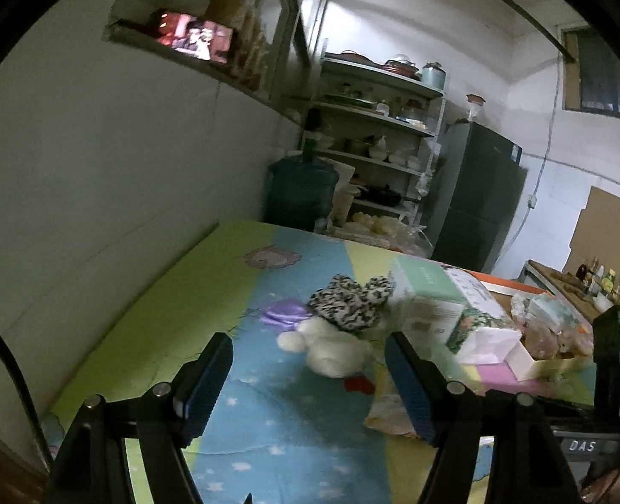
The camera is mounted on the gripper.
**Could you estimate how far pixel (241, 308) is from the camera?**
Close to 26.5 cm.

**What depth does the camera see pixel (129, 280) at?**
Roughly 22.5 cm from the viewpoint.

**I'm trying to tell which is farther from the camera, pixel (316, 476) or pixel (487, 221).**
I'd go with pixel (487, 221).

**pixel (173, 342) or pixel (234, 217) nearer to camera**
Pixel (173, 342) is nearer.

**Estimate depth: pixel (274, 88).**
Pixel (274, 88) sits about 105.2 cm away.

